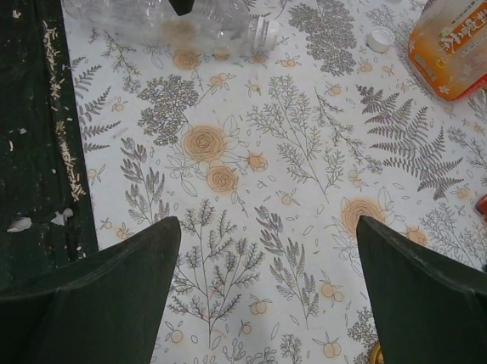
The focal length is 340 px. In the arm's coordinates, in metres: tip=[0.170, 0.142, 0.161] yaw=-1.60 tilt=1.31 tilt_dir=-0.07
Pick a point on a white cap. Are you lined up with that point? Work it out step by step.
White cap: at (382, 37)
Spot straight below the gripper: (240, 278)
Error right in the image ≈ 0.164 m
Error up in the image ≈ 0.300 m
Image right, in the arm's axes = (cos(yaw), sin(yaw)) = (cos(-1.60), sin(-1.60)) = (-0.029, -1.000)
Image up, in the arm's axes = (-sin(yaw), cos(yaw)) = (1.000, -0.029)
Move = error right × image right + error up × image up = 0.164 × (-0.029, -1.000) + 0.300 × (1.000, -0.029) = (0.295, -0.173) m
Goal = tip + move = (0.170, 0.142) + (0.295, -0.173) = (0.465, -0.031) m
Length of the move = √(0.295² + (-0.173)²) = 0.342 m
Lined up (within 0.02 m)? 0.342 ≥ 0.02, so no
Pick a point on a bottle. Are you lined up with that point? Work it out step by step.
Bottle: at (128, 4)
Spot straight below the gripper: (240, 278)
Error right in the image ≈ -0.144 m
Error up in the image ≈ 0.301 m
Image right, in the arm's axes = (cos(yaw), sin(yaw)) = (cos(-1.60), sin(-1.60)) = (-0.029, -1.000)
Image up, in the arm's axes = (-sin(yaw), cos(yaw)) = (1.000, -0.029)
Move = error right × image right + error up × image up = -0.144 × (-0.029, -1.000) + 0.301 × (1.000, -0.029) = (0.305, 0.135) m
Goal = tip + move = (0.170, 0.142) + (0.305, 0.135) = (0.475, 0.277) m
Length of the move = √(0.305² + 0.135²) = 0.334 m
Lined up (within 0.02 m)? 0.334 ≥ 0.02, so no
